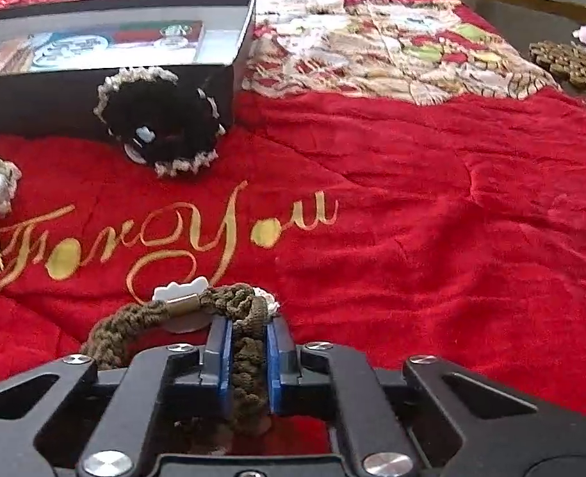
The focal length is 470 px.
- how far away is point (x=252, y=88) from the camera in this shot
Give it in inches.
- Approximately 13.1 in.
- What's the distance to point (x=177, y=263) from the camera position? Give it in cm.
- Approximately 20.0 cm.
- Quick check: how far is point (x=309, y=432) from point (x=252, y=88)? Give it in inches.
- Approximately 10.0 in.
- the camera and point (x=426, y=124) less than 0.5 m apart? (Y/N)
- Y.
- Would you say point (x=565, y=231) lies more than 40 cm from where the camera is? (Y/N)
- N.
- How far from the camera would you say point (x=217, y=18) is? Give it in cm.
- Approximately 42.1 cm.
